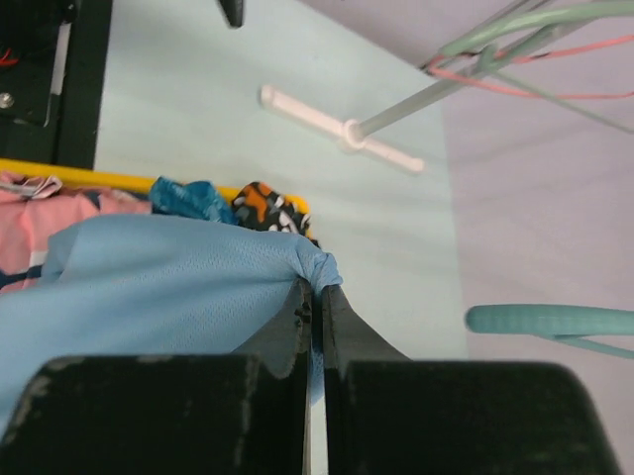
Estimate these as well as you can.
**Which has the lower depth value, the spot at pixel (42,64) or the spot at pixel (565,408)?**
The spot at pixel (565,408)

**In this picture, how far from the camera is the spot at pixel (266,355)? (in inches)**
~3 inches

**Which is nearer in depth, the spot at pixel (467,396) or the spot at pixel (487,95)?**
The spot at pixel (467,396)

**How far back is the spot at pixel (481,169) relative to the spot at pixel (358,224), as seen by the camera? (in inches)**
~6 inches

